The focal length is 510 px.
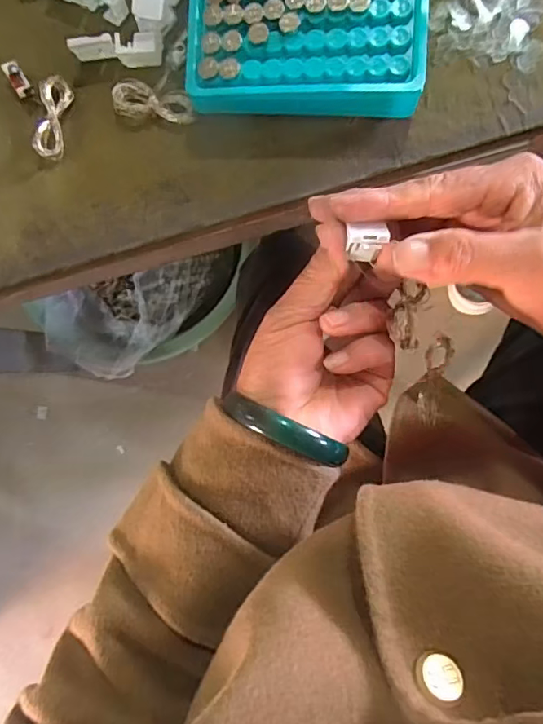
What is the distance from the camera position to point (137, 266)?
456 millimetres

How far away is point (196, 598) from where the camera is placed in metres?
0.243

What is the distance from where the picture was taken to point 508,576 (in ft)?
0.556

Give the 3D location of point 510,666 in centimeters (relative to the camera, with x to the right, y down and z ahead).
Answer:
(7.6, 9.6, 16.3)

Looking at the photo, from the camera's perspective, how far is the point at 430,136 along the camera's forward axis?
299mm

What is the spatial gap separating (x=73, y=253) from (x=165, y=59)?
13.1 centimetres

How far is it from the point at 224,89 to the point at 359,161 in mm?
86

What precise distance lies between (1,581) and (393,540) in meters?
1.151

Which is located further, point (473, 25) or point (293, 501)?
point (473, 25)

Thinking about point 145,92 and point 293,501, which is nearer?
point 293,501

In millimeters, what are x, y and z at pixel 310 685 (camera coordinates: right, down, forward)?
(12, 104, 165)

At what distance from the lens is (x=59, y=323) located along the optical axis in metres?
0.898

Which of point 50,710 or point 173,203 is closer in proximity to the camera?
point 50,710

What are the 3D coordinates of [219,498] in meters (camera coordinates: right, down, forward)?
(-0.025, 0.067, 0.254)

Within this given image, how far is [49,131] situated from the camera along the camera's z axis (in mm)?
316

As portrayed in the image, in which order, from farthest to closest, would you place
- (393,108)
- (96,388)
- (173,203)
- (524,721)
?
(96,388), (173,203), (393,108), (524,721)

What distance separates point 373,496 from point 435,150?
0.203m

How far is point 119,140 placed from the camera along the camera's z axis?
0.324 m

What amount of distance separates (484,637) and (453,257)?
5.64 inches

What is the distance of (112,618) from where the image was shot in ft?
0.833

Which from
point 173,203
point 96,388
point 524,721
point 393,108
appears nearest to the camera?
point 524,721

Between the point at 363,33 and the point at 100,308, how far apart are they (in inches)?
30.31

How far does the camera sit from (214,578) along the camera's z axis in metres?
0.245
